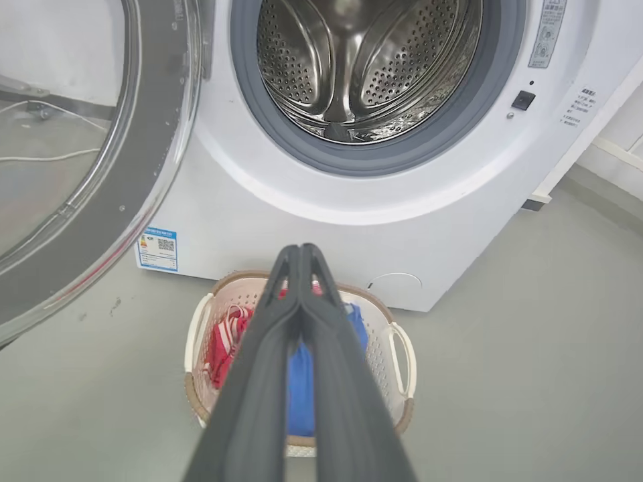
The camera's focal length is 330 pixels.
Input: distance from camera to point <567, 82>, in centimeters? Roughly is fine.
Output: Maybe 39cm.
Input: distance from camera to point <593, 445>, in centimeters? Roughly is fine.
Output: Maybe 64cm.
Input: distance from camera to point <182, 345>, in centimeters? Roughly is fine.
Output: Maybe 57cm.
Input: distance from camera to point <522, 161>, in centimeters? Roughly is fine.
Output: Maybe 46cm.
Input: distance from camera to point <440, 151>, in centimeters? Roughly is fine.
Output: Maybe 47cm.
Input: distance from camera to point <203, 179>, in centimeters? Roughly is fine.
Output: Maybe 48cm.
